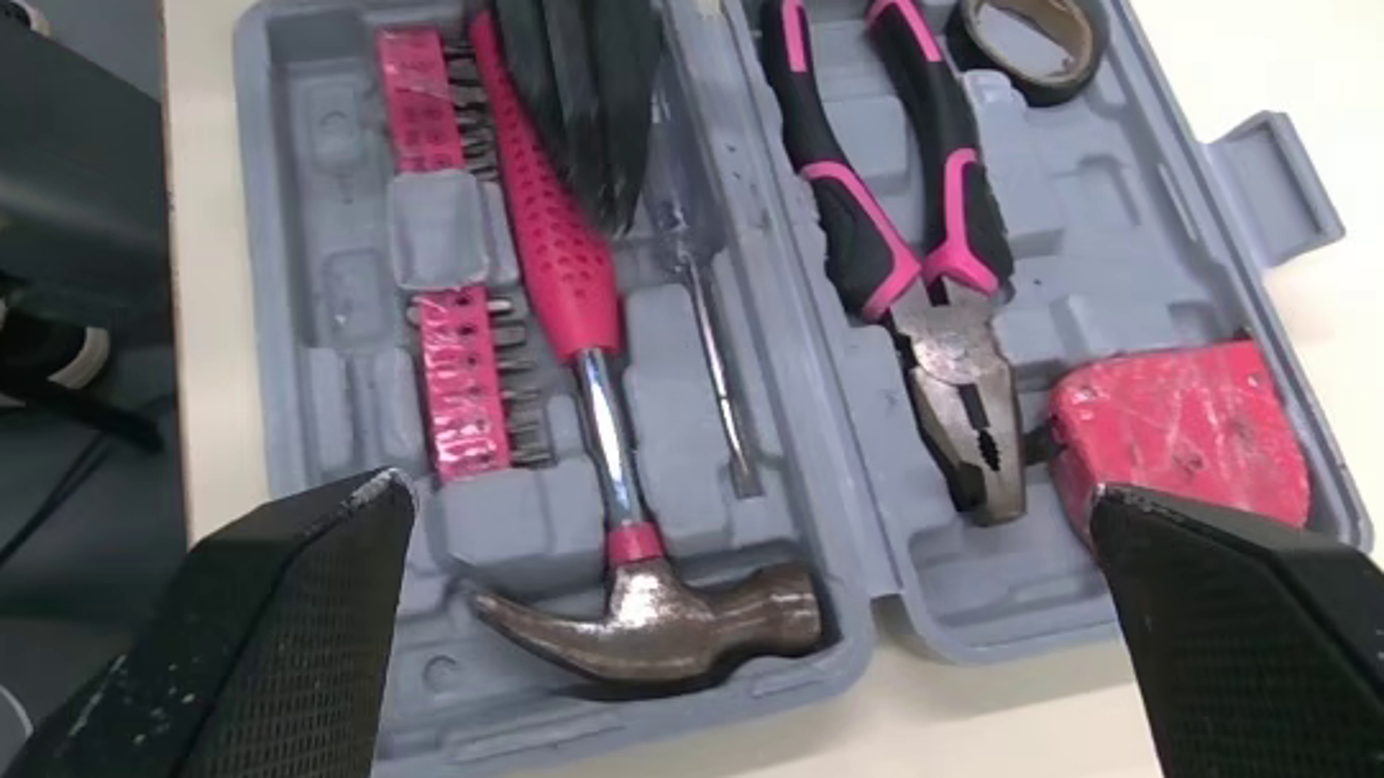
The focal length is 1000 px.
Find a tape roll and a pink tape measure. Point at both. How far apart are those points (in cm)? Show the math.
Tape roll: at (1016, 24), depth ≈ 29.3 cm
Pink tape measure: at (1180, 441), depth ≈ 24.1 cm
Difference across the image ≈ 12.6 cm
Depth difference = 29.3 - 24.1 = 5.2 cm
Straight-line distance = √(difference across the image² + depth difference²) = √(12.6² + 5.2²) = 13.6 cm
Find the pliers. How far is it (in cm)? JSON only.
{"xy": [960, 374], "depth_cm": 24.4}
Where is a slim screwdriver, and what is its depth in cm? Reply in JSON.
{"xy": [722, 382], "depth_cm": 23.6}
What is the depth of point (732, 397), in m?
0.237
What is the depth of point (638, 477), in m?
0.227
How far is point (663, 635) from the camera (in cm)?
21.1
